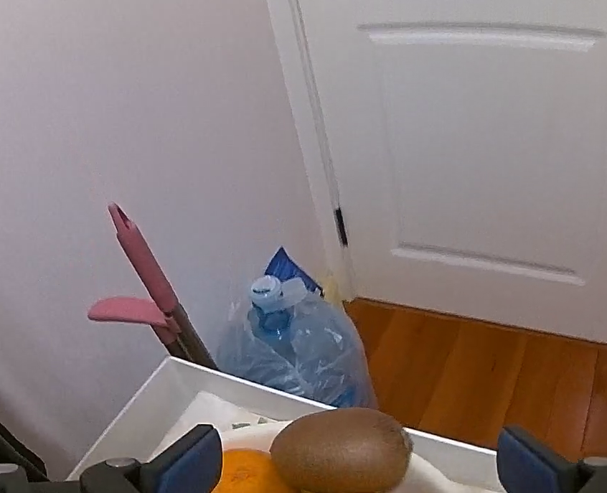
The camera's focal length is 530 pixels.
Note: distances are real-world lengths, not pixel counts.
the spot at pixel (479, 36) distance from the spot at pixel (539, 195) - 36.5 cm
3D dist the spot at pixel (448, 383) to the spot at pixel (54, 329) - 90.3 cm
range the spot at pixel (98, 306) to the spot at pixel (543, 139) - 87.4 cm
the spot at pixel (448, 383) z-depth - 123.1 cm
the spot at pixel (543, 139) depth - 98.6 cm
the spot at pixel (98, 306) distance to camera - 53.0 cm
